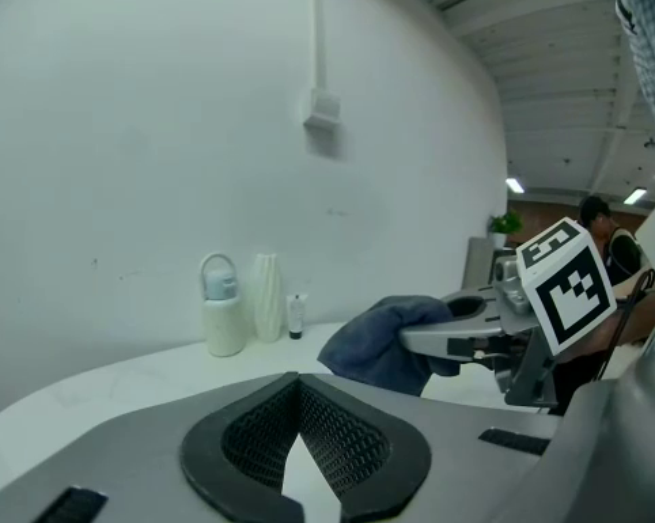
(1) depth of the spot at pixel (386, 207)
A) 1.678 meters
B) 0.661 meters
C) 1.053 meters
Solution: B)
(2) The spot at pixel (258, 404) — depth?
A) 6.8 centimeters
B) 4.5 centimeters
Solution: A)
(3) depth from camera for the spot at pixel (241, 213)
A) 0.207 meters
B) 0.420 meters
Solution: B)
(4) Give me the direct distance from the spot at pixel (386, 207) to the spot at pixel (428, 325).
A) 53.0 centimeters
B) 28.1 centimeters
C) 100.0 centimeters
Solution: A)
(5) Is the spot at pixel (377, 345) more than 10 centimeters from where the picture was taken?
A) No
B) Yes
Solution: B)
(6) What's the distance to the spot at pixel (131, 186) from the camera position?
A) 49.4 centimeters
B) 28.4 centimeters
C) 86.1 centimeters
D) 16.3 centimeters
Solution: B)
